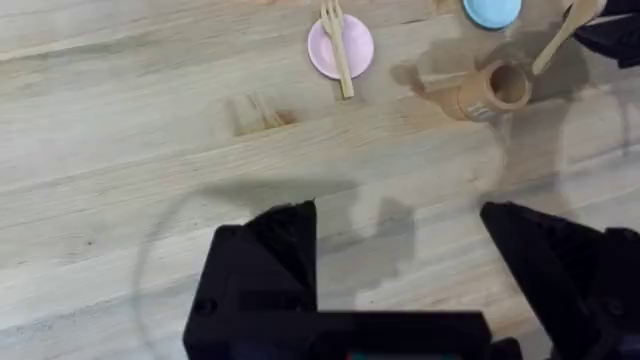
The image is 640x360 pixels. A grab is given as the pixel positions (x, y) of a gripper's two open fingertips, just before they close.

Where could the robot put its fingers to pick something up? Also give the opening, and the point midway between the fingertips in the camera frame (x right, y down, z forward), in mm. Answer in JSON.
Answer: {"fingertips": [[475, 63], [506, 123]], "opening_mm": 80, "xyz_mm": [206, -107, 432]}

